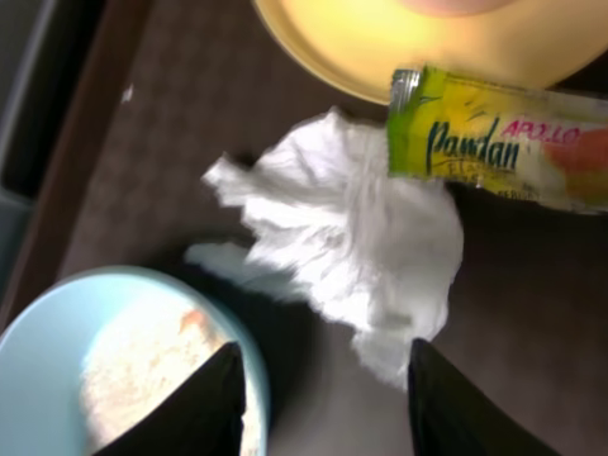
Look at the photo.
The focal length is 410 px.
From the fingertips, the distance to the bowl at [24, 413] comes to 15.8 centimeters.
